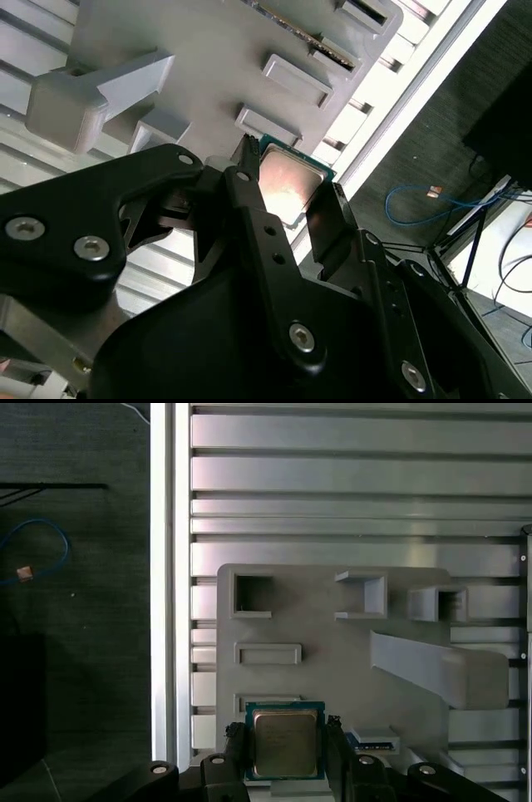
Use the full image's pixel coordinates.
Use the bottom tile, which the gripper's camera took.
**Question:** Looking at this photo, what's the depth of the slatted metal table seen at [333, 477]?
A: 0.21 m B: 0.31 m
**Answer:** B

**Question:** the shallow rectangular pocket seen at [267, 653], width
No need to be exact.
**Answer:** 0.02 m

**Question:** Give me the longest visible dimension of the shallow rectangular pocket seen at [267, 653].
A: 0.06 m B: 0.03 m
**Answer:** A

